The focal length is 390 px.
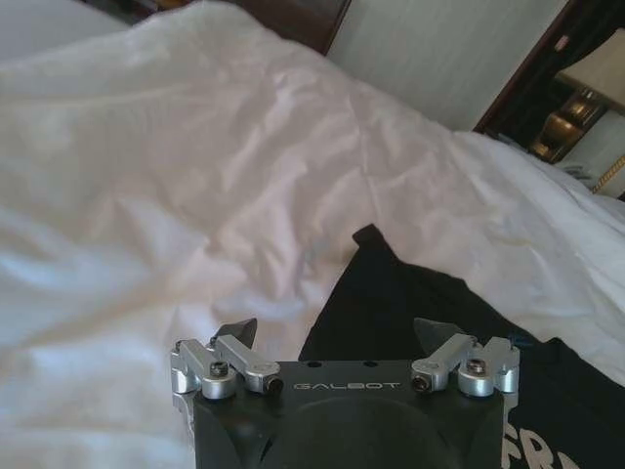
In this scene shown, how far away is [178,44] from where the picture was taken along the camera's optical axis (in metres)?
0.679

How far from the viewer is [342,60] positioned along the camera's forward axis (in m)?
3.135

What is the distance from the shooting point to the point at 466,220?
70.6cm

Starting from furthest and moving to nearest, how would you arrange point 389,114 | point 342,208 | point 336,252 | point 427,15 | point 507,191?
point 427,15 > point 389,114 > point 507,191 > point 342,208 > point 336,252

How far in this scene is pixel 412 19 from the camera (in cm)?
298.2

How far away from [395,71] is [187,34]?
9.096ft

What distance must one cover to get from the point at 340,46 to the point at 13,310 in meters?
3.300

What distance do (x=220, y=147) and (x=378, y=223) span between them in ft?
0.762

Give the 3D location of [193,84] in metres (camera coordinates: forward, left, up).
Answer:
(0.598, 0.188, 0.242)

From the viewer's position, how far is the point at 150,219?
338mm

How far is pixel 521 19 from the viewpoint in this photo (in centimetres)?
299.0

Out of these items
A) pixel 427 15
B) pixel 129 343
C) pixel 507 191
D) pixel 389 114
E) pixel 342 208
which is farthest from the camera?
pixel 427 15

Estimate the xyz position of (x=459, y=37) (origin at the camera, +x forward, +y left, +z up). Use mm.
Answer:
(3058, -1163, 1618)

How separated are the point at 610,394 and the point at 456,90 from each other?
129.68 inches

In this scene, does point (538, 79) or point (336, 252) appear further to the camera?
point (538, 79)

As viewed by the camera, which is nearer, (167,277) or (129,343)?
(129,343)

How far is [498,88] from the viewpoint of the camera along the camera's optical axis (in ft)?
10.793

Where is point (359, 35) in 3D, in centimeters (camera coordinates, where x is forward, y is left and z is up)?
(304.3, -36.3, 162.1)

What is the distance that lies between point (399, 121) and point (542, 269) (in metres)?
0.580

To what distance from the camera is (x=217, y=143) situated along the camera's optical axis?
50.5 centimetres

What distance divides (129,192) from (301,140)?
349mm

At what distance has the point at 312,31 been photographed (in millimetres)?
2600

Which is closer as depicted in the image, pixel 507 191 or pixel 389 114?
pixel 507 191
